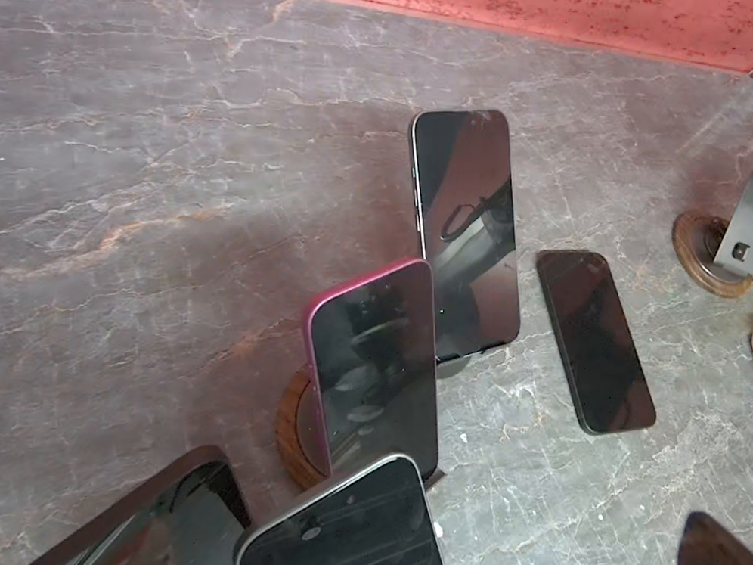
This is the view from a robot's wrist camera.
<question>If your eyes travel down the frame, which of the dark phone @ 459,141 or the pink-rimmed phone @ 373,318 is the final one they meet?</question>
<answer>The pink-rimmed phone.</answer>
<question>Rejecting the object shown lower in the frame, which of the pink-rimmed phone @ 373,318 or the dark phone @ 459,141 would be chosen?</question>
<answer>The dark phone.</answer>
